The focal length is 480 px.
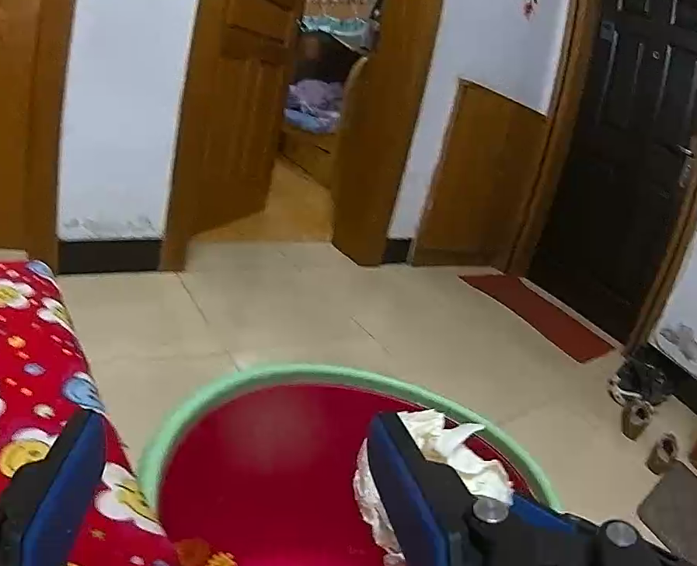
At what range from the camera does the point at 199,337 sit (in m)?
1.27

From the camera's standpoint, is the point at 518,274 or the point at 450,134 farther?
the point at 518,274

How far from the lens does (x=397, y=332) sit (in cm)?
163.4

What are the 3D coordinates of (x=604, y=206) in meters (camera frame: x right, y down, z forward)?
(1.358, -0.391, 2.223)

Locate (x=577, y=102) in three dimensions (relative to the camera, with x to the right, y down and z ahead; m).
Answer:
(1.296, -0.957, 2.266)

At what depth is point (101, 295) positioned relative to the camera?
1.31m

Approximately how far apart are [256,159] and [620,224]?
1858 millimetres

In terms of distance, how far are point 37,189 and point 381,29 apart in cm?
150.8

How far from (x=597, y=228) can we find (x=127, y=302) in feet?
7.30

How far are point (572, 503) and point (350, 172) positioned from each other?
1649 millimetres

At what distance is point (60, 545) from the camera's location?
0.07 meters

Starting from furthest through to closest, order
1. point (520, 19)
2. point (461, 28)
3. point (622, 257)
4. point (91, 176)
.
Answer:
point (622, 257), point (520, 19), point (461, 28), point (91, 176)

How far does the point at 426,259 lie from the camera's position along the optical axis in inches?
91.10

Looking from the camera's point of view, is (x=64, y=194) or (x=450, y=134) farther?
(x=450, y=134)

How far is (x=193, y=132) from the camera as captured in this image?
1393mm

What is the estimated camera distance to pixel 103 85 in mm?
1156

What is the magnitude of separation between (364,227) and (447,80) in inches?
29.49

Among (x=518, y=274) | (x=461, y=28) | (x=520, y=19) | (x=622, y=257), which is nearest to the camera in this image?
(x=461, y=28)

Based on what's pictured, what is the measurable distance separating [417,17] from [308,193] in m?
1.48

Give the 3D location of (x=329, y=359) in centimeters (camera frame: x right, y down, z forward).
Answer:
(-5.1, 22.0, 137.0)

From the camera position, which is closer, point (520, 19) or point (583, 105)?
point (520, 19)

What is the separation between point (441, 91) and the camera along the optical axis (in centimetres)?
189.8

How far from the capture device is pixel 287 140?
141.75 inches
